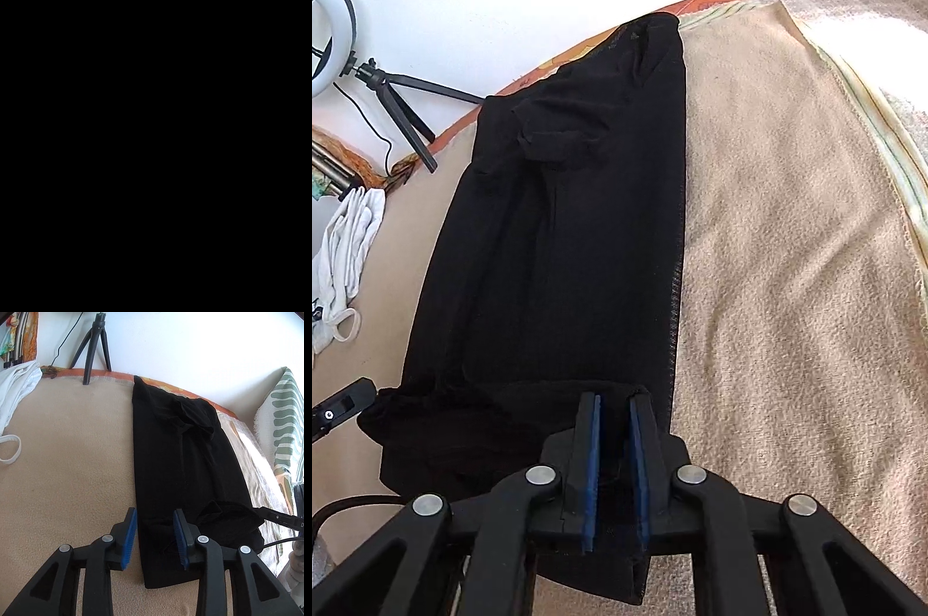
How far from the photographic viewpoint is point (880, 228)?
0.122 meters

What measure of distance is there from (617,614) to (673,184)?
20.5 cm

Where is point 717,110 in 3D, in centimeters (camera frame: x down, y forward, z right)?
(-12.0, 19.3, 6.0)

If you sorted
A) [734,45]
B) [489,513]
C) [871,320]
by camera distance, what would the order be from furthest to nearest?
1. [734,45]
2. [871,320]
3. [489,513]

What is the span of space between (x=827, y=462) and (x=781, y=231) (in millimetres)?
97

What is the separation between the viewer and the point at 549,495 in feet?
0.243

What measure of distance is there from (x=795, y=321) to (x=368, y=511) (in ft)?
1.151

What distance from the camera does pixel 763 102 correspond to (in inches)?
7.06

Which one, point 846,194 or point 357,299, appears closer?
point 846,194

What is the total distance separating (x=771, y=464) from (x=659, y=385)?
0.053 metres

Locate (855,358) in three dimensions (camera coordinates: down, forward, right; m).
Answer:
(0.018, 0.112, 0.087)

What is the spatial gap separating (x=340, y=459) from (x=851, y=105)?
53.3 cm

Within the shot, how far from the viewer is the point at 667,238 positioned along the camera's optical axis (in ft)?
0.542

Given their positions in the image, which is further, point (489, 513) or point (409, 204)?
point (409, 204)

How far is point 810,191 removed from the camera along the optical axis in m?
0.145

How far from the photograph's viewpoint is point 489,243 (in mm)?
246

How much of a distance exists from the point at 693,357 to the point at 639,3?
0.440 m

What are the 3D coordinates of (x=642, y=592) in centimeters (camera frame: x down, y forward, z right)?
(10.8, 10.7, 1.0)

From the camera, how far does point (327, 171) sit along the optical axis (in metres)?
0.480

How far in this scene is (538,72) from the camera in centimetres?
40.8

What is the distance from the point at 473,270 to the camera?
0.241m

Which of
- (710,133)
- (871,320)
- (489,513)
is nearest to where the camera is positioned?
(489,513)

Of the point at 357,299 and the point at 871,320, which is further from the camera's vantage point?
the point at 357,299
